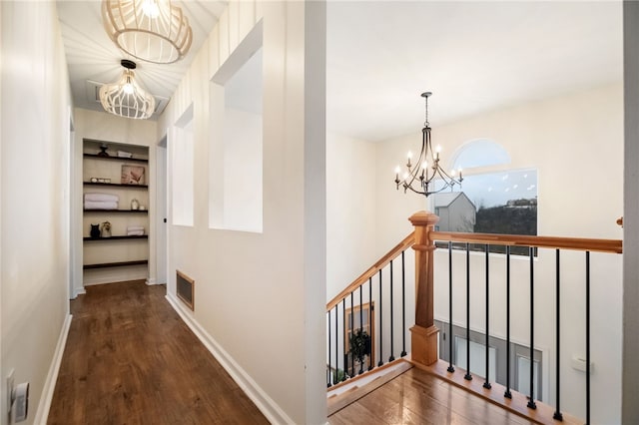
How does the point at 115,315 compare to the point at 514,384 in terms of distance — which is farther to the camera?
the point at 514,384

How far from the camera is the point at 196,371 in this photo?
1.94 metres

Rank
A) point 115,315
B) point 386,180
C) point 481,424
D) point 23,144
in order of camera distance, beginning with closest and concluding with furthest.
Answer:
point 23,144 < point 481,424 < point 115,315 < point 386,180

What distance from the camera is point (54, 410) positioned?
153cm

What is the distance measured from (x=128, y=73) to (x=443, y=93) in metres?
3.51

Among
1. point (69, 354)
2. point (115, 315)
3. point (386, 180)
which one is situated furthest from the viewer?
point (386, 180)

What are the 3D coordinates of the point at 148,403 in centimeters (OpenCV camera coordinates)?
(-100, 112, 160)

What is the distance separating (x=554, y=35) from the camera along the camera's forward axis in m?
2.28

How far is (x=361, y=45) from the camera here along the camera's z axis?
2457 mm

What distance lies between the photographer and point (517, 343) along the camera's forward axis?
3752 mm

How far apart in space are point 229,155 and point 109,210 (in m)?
2.14

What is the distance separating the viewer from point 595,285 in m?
3.12

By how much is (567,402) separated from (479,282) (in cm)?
160

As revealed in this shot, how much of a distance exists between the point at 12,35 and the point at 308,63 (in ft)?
3.81

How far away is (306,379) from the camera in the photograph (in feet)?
4.25

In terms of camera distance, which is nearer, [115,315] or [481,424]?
[481,424]

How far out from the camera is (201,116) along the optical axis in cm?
255

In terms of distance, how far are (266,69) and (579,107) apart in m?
3.85

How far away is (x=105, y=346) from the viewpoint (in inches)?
89.3

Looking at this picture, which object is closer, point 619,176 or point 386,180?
point 619,176

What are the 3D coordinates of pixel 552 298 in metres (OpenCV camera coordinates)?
(2.93, 1.09, 3.44)

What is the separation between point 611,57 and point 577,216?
1703 mm

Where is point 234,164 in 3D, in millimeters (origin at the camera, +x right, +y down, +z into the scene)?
(-1292, -733, 4141)
